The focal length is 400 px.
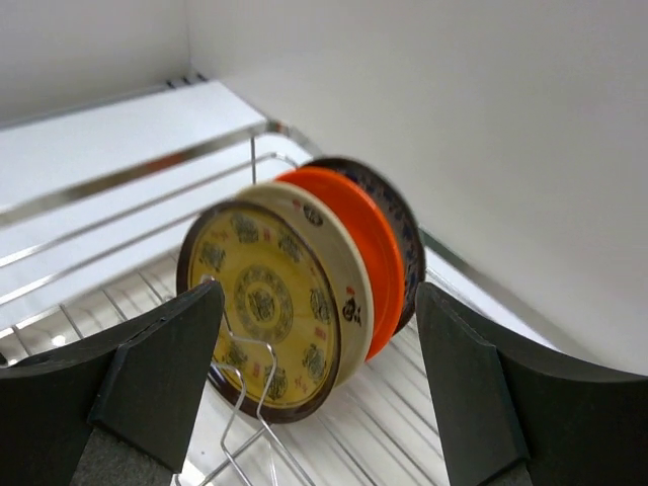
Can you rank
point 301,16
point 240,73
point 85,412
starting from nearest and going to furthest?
1. point 85,412
2. point 301,16
3. point 240,73

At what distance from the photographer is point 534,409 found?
0.062 meters

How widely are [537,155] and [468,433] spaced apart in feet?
1.094

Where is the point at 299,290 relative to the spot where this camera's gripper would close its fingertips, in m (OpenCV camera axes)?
(-0.015, 0.012, 0.100)

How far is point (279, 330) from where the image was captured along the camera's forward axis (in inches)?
10.41

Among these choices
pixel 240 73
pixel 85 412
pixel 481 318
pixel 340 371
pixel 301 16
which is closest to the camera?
pixel 85 412

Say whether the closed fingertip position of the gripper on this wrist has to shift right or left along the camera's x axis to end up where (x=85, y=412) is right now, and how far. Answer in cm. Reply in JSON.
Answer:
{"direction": "left", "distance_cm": 3.8}

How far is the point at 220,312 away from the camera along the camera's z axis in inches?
5.92

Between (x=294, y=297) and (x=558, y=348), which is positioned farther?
(x=558, y=348)

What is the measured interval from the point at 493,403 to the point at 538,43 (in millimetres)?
335

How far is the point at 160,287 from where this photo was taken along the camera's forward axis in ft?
1.154

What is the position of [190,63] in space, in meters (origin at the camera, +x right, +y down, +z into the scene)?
(-0.247, -0.307, 0.684)

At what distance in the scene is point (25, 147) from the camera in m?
0.473

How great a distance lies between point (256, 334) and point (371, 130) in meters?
0.302

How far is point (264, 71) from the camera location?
0.564m

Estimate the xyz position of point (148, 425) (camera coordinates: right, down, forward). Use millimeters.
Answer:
(-43, 43, 92)

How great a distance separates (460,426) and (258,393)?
204 mm

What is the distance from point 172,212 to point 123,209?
52 millimetres

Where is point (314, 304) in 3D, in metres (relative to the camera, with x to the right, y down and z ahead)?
(-0.011, 0.039, 0.243)

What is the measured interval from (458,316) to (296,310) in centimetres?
16.1

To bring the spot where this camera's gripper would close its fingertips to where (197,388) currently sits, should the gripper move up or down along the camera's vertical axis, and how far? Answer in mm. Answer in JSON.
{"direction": "down", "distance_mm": 27}

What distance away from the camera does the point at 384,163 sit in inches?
19.36

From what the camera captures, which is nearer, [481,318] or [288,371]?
[481,318]

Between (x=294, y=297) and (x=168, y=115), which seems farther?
(x=168, y=115)

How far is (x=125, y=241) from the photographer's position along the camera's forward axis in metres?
0.409

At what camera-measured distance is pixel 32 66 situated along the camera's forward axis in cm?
52.7

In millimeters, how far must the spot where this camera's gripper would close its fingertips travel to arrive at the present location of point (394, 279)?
113
